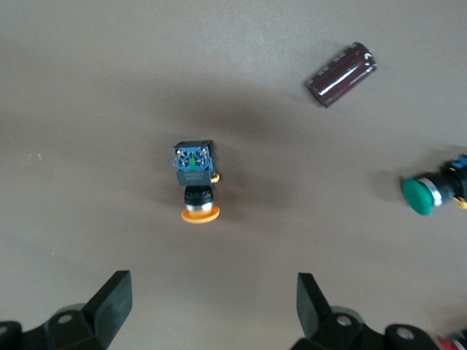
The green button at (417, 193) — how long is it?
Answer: approx. 0.037 m
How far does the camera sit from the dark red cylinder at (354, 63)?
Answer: approx. 0.229 m
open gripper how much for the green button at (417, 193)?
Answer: approx. 0.024 m
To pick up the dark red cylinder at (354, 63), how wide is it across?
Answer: approx. 0.028 m
